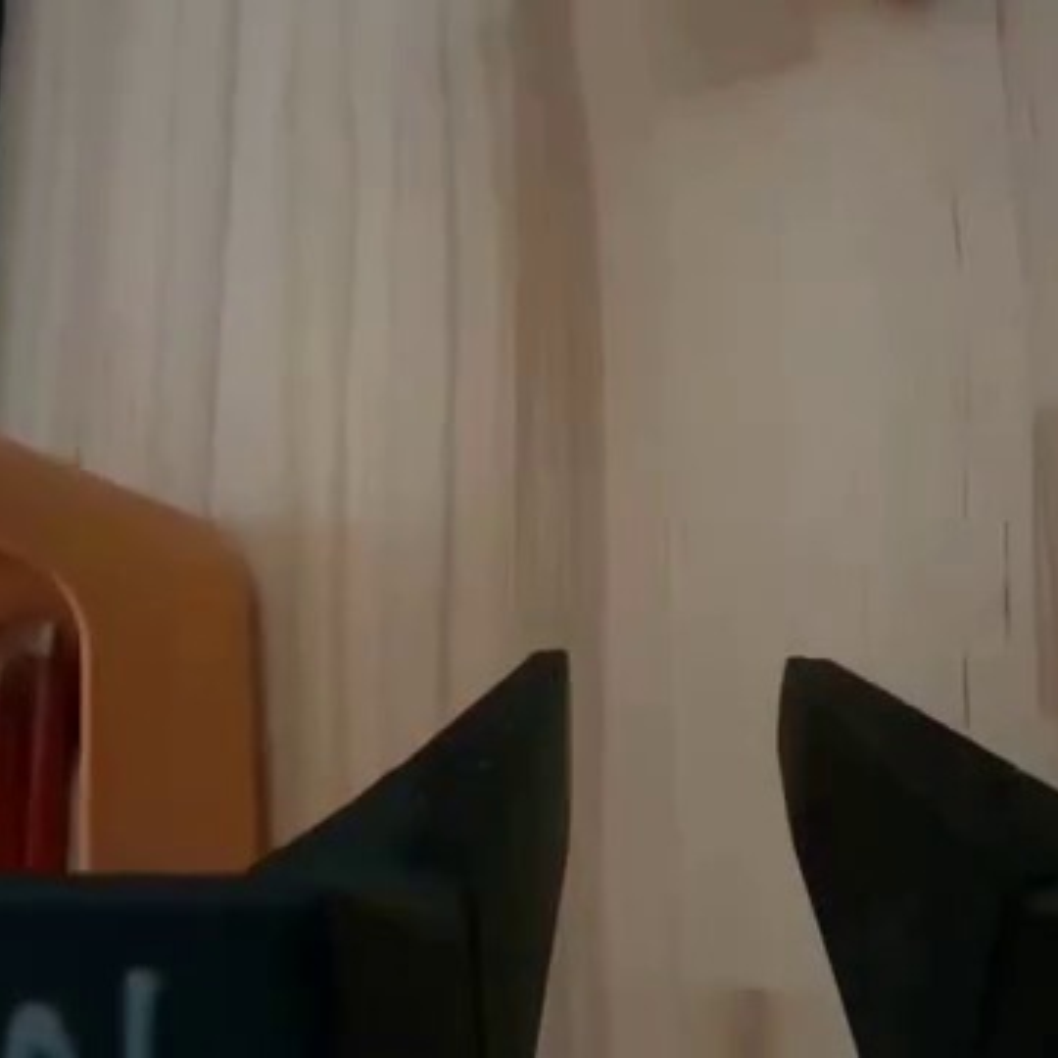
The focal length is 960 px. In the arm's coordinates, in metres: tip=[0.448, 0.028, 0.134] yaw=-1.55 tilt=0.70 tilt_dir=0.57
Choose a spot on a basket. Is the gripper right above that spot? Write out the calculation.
Basket: at (98, 636)
Going straight down, the gripper lands at: (875, 736)
Error right in the image ≈ -0.172 m
Error up in the image ≈ 0.025 m
Image right, in the arm's axes = (cos(yaw), sin(yaw)) = (cos(-1.55), sin(-1.55)) = (0.021, -1.000)
Image up, in the arm's axes = (-sin(yaw), cos(yaw)) = (1.000, 0.021)
Move = error right · image right + error up · image up = -0.172 · (0.021, -1.000) + 0.025 · (1.000, 0.021) = (0.021, 0.173) m
Target = tip + move = (0.448, 0.028) + (0.021, 0.173) = (0.469, 0.201) m
Length of the move = √(0.021² + 0.173²) = 0.174 m
Lined up (within 0.02 m)? 0.174 ≥ 0.02, so no
